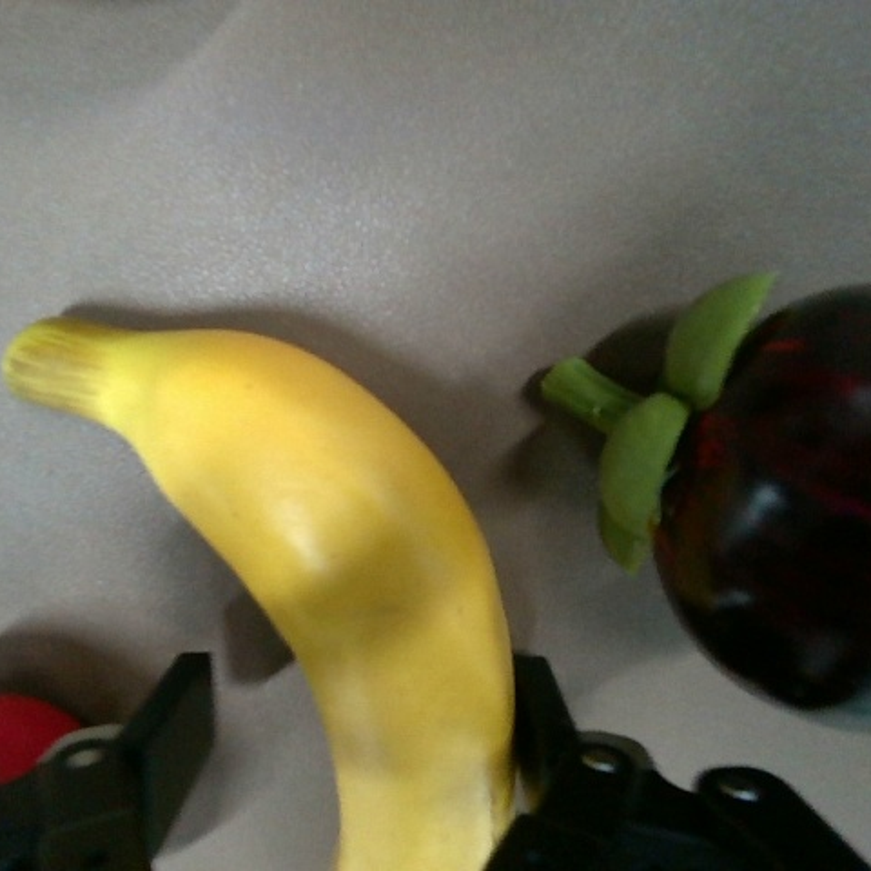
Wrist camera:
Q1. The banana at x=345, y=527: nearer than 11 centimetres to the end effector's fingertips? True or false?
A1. true

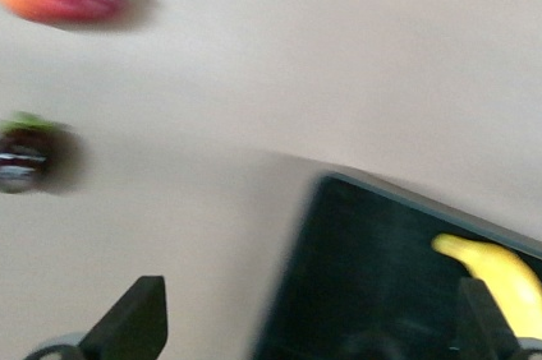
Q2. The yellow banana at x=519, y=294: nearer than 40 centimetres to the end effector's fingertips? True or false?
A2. true

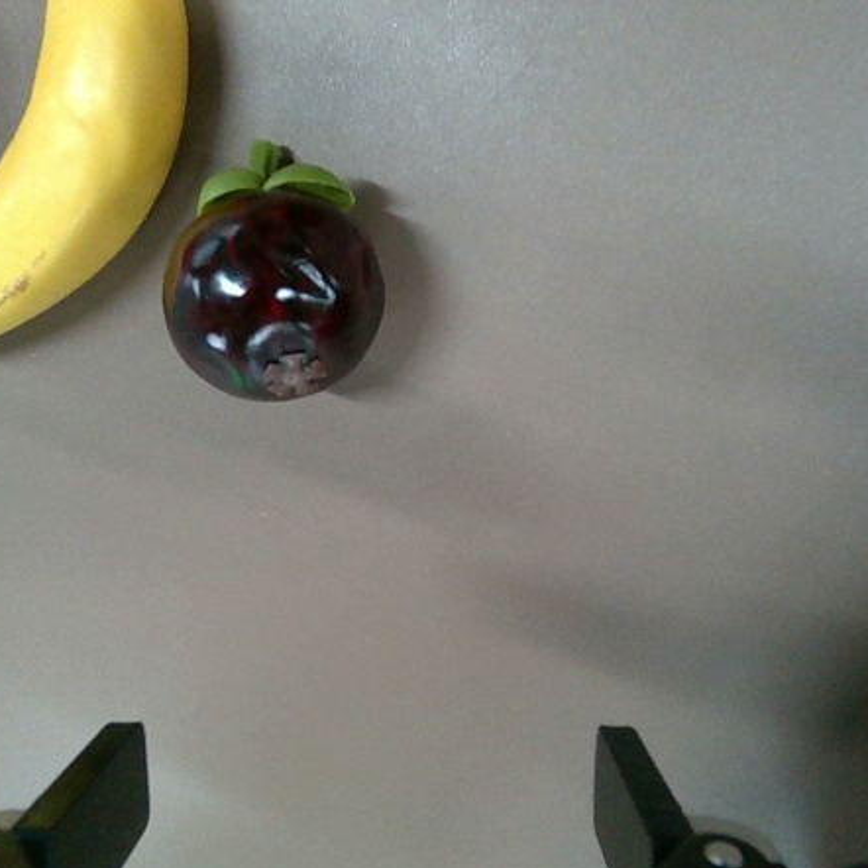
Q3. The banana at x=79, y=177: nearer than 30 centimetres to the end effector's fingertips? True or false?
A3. true

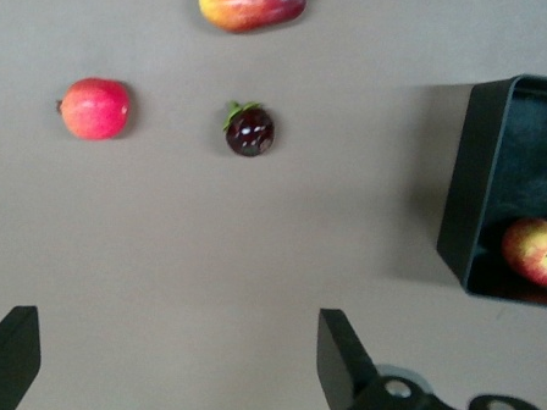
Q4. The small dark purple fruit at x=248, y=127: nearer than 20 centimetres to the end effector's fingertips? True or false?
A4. false

